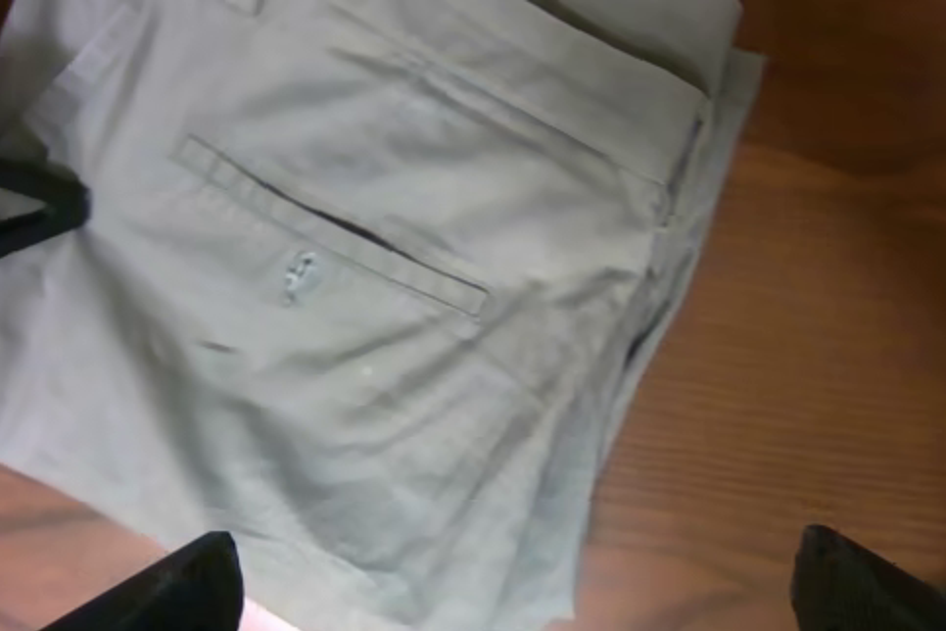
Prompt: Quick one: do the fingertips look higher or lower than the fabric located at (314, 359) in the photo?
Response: Lower

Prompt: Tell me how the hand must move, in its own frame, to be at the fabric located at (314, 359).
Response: 86 millimeters to the left / 46 millimeters down / 175 millimeters forward

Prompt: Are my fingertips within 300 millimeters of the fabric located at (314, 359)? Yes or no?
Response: Yes

